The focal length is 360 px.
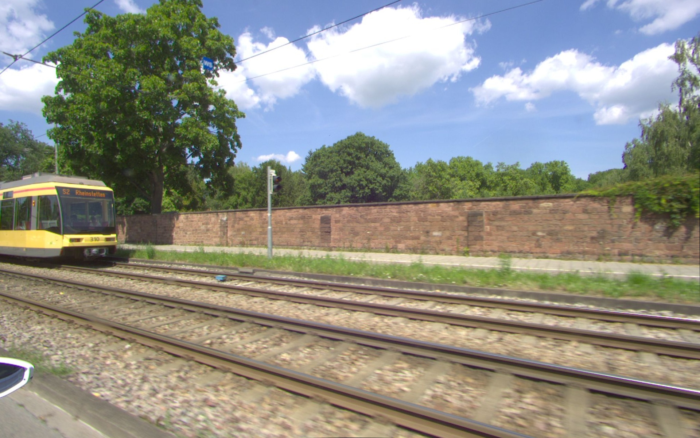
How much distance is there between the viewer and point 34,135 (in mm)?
58419

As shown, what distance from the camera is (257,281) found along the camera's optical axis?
32.8 ft

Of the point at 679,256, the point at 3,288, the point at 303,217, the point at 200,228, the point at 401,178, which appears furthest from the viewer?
the point at 401,178

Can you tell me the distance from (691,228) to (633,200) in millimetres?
1560

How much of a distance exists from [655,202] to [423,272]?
24.6 feet

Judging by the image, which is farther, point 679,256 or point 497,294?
point 679,256

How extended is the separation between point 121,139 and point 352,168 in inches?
1785

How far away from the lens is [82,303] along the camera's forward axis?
292 inches

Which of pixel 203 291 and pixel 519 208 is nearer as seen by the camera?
pixel 203 291

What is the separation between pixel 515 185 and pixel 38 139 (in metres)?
85.0

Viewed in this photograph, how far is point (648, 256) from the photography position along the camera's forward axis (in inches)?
424

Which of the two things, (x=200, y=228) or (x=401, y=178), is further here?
(x=401, y=178)

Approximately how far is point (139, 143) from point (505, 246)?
821 inches

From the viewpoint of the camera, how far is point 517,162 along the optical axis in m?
71.3

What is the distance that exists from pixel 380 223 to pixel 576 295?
366 inches

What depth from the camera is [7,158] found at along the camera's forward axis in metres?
55.0

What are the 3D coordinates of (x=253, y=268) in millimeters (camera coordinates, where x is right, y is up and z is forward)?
(-3027, -1304, 11226)

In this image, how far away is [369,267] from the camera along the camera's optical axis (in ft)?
33.1

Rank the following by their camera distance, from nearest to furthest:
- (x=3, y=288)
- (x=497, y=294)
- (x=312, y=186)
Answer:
(x=497, y=294) → (x=3, y=288) → (x=312, y=186)

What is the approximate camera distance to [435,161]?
77752 mm

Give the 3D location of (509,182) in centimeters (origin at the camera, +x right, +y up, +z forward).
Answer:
(3046, 800, 6860)

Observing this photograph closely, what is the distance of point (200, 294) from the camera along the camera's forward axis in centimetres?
835

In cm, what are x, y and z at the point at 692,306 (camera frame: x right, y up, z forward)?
(570, -129, 597)
